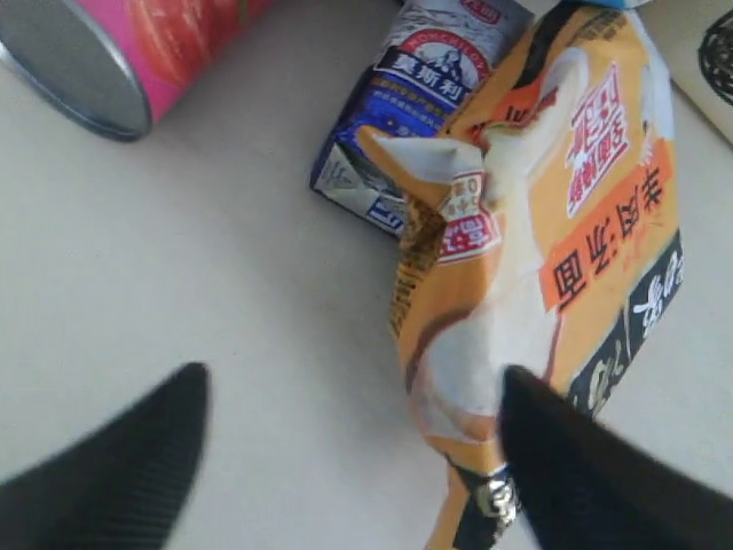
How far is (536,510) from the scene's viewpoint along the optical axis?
0.091m

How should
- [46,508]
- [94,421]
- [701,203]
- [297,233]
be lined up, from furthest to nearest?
1. [701,203]
2. [297,233]
3. [94,421]
4. [46,508]

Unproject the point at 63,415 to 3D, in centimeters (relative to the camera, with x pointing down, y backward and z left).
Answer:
(5.0, -17.4, 9.2)

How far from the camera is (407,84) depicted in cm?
20.0

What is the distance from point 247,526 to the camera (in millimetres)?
182

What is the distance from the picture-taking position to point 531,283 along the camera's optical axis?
154 mm

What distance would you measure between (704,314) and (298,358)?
0.674ft

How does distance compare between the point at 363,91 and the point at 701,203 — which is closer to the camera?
the point at 363,91

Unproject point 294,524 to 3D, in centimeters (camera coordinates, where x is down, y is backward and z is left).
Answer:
(9.0, -18.7, 2.3)

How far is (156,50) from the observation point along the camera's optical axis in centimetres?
16.8

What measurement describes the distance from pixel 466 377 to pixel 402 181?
0.181 feet

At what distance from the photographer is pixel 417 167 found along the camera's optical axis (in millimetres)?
144

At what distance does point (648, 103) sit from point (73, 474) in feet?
0.640

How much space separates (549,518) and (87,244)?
167mm

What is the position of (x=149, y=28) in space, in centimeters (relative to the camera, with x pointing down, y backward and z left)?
(-6.4, -16.3, 6.2)

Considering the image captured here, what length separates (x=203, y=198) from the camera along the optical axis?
211 mm

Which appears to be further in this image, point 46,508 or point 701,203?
point 701,203

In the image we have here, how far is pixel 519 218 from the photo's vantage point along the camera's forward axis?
0.140 metres

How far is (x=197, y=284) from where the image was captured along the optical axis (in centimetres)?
20.0

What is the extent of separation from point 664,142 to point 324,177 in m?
0.123

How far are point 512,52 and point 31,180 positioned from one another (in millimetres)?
173

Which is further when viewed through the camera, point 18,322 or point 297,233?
point 297,233

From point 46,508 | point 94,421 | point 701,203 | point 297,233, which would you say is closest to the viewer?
point 46,508
